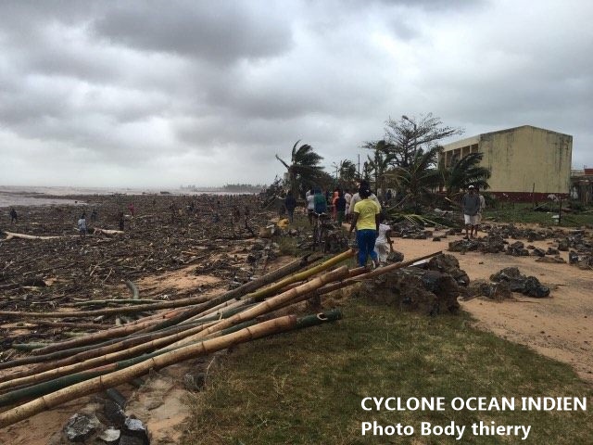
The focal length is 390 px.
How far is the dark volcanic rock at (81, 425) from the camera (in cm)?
309.6
